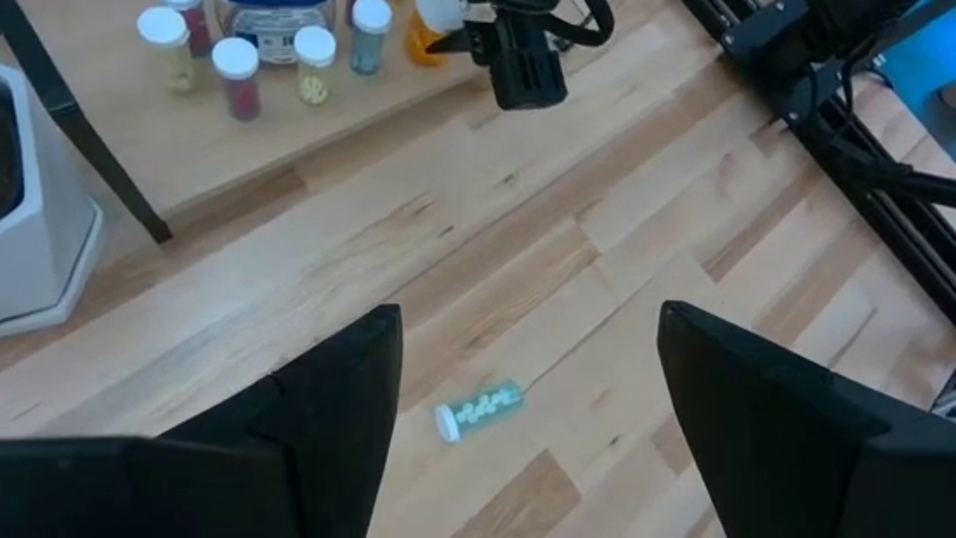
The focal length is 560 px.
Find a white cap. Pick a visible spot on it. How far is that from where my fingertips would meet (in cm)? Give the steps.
Where the fingertips would meet: at (531, 329), depth ≈ 11.0 cm
White cap: at (233, 52), depth ≈ 34.6 cm
Forward = object depth - fingertip depth = 34.6 - 11.0 = 23.6 cm
Right of the fingertips ≈ -16.2 cm
Down from the fingertips ≈ -12.9 cm
Distance = √(forward² + right² + down²) = √(23.6² + (-16.2)² + (-12.9)²) = 31.4 cm
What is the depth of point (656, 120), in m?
0.571
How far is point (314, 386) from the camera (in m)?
0.071
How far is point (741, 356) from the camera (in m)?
0.079
